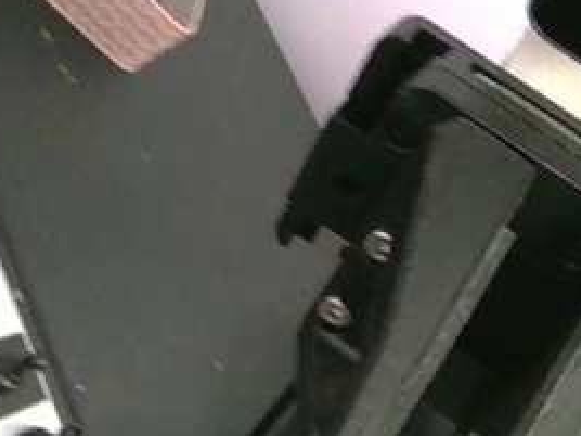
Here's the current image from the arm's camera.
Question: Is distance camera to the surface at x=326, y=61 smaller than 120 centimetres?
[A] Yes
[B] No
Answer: [A] Yes

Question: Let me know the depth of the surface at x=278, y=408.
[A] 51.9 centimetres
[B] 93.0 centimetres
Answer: [A] 51.9 centimetres

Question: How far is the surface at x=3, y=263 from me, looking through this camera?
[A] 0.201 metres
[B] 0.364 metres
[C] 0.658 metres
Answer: [B] 0.364 metres

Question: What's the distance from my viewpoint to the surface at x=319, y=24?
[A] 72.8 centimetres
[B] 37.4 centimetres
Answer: [A] 72.8 centimetres

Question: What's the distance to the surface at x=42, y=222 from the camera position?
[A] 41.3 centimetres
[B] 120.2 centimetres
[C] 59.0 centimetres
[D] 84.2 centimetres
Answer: [A] 41.3 centimetres

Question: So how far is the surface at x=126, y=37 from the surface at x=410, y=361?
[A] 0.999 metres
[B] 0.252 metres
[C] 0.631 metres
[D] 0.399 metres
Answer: [D] 0.399 metres

